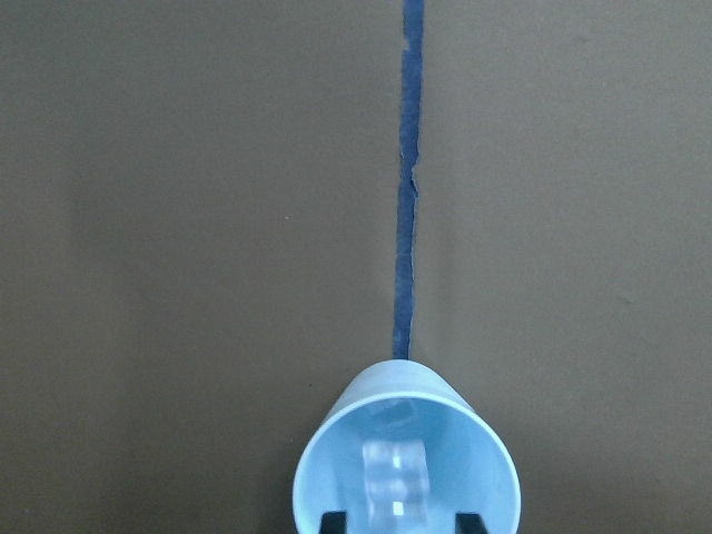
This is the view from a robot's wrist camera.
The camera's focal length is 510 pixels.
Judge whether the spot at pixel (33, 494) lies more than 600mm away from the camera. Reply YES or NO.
NO.
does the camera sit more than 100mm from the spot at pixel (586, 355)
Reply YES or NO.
YES.
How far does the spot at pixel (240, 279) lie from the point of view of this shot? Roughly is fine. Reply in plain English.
From the lens, the spot at pixel (240, 279) is about 255mm away.
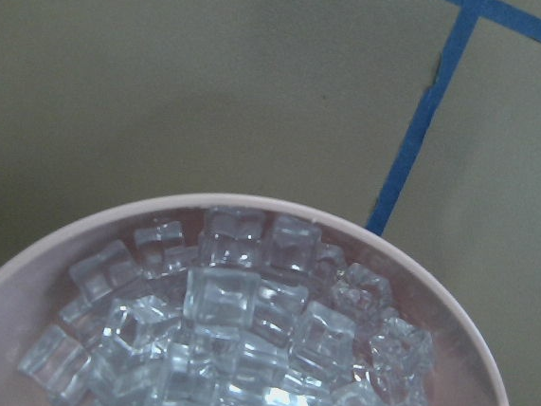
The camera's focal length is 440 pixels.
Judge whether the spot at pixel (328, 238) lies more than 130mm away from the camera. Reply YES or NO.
YES.
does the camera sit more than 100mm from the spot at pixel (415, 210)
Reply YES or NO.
YES.
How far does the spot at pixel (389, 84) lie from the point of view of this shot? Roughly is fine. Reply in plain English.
From the lens, the spot at pixel (389, 84) is about 221mm away.
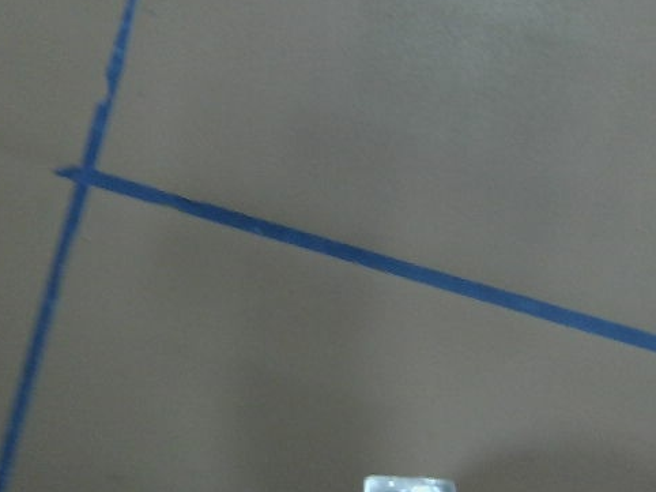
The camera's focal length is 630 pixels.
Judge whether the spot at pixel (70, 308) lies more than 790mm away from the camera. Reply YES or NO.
NO.
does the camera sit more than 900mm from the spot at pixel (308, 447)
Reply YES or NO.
NO.
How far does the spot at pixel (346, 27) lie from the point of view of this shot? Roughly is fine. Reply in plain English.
From the lens, the spot at pixel (346, 27) is about 386mm away.
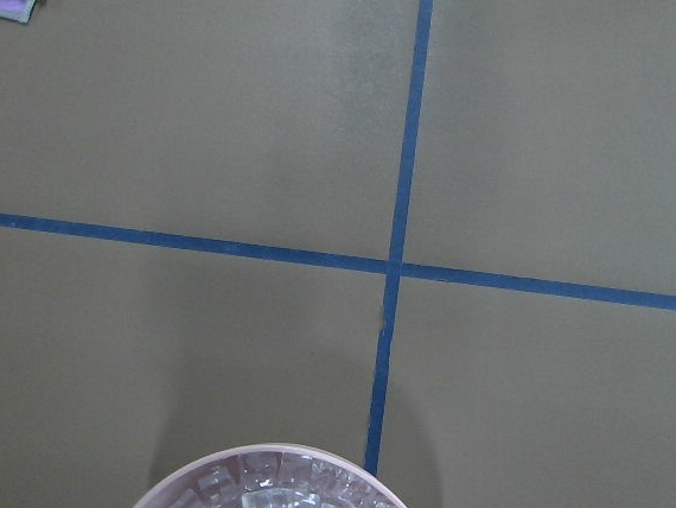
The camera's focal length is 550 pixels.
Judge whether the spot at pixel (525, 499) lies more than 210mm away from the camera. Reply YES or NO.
YES.
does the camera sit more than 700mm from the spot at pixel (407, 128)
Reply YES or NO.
NO.
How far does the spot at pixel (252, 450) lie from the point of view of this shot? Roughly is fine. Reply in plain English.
From the lens, the spot at pixel (252, 450) is about 294mm away.
